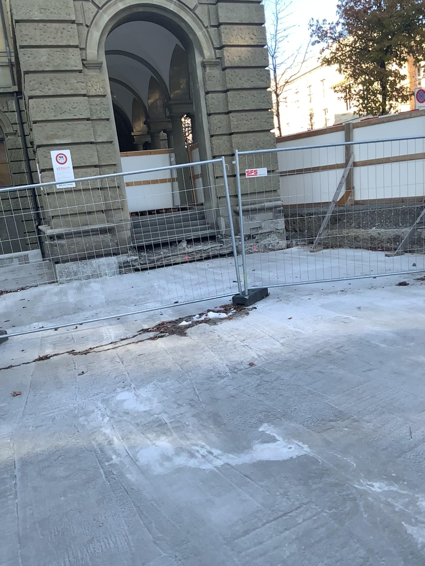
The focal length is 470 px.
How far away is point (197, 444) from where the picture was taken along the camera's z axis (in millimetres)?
2951

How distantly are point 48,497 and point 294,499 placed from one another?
1.36 metres

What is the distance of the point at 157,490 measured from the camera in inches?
99.7

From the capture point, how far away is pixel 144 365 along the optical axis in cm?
455

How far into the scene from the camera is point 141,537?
2.20m

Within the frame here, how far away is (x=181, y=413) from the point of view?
3414 mm

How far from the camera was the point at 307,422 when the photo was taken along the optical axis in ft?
9.90

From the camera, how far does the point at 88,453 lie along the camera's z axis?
3023 millimetres

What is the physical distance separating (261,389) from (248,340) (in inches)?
45.8

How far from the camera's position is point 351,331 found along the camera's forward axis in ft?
15.0

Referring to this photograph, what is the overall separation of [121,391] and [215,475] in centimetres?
157

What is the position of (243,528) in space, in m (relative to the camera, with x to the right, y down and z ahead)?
(0.15, 1.16, 2.17)

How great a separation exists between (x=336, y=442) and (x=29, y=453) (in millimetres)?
2007

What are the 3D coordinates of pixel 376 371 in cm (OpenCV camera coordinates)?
(127, 73, 361)

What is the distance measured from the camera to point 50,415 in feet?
12.1

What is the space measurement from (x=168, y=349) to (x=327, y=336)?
1.63 metres

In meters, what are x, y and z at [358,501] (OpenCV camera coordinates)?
(0.69, 1.06, 2.22)
